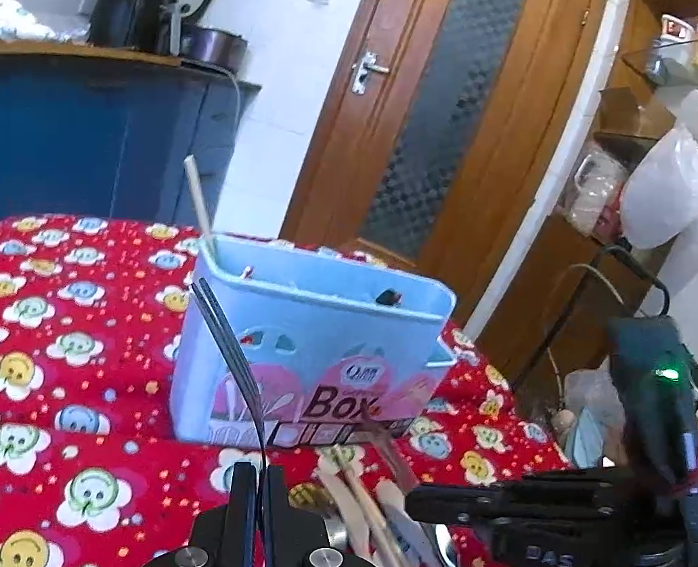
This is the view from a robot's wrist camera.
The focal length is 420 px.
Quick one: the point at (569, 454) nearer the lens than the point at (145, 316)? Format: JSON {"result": false}
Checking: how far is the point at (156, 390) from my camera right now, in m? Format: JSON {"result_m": 0.257}
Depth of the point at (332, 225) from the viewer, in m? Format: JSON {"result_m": 1.652}
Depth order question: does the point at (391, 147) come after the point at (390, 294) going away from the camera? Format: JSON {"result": true}
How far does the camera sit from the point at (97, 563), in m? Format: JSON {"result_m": 0.130}
